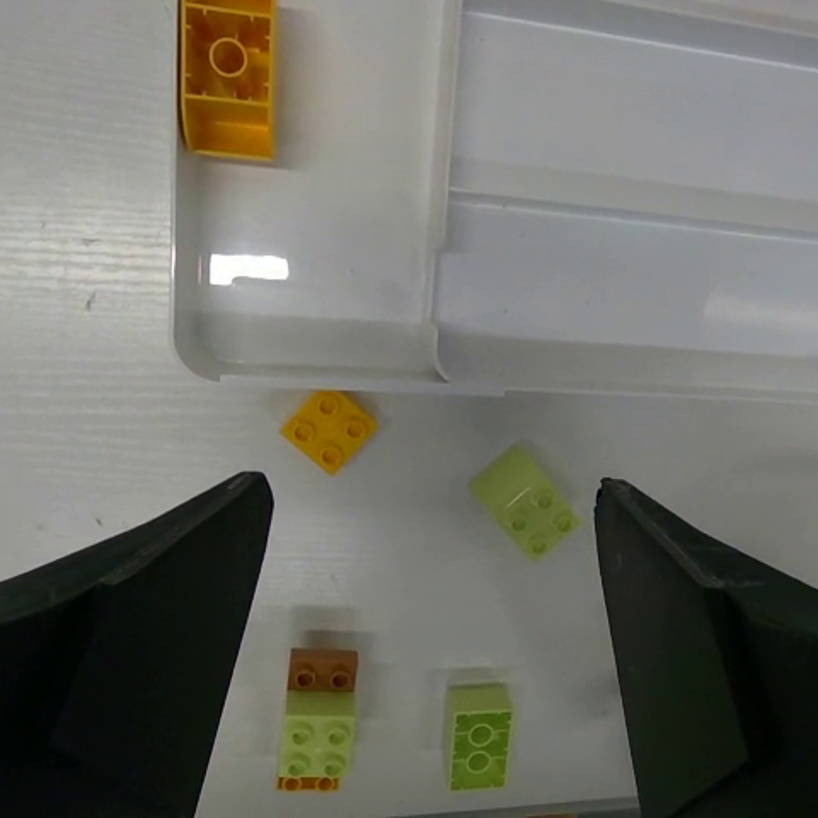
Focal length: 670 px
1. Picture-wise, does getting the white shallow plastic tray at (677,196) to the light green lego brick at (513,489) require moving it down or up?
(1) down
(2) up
(1) down
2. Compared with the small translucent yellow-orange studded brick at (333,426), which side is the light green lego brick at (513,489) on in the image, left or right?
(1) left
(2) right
(2) right
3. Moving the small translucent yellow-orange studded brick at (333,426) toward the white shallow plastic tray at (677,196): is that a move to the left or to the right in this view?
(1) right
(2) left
(1) right
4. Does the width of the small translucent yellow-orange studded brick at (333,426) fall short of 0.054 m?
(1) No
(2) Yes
(2) Yes
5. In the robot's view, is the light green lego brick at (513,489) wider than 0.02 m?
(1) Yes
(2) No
(1) Yes
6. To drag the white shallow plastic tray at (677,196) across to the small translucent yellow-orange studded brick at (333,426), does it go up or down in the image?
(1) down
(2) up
(1) down
